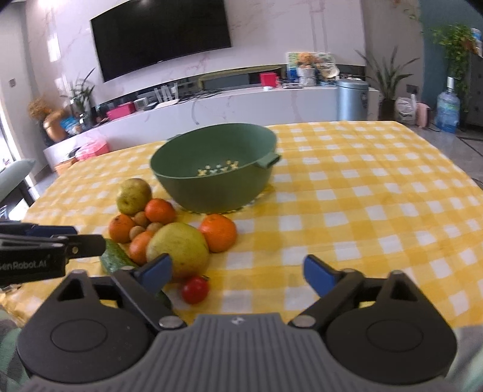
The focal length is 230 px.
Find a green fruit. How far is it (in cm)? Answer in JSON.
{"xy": [178, 240], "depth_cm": 21.2}
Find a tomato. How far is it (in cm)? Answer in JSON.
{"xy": [195, 290], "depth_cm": 20.6}
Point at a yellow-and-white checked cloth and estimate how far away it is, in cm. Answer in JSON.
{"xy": [368, 197], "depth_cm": 30.1}
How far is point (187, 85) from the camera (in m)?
1.736
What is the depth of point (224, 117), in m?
1.674
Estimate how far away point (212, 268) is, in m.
0.247
